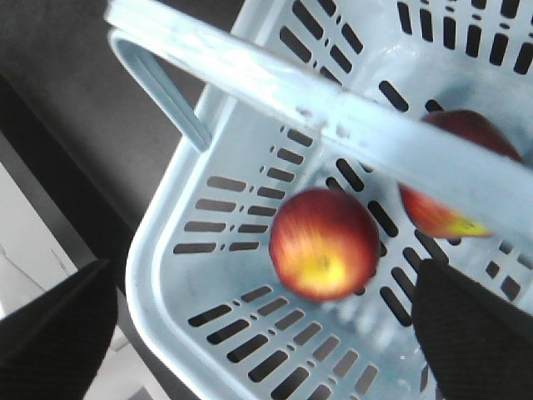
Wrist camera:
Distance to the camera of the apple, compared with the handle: farther.
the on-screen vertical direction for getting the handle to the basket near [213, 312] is down
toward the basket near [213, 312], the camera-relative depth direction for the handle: farther
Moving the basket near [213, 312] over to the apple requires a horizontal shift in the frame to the right.
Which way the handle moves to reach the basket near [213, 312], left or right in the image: left.
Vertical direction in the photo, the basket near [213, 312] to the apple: up.
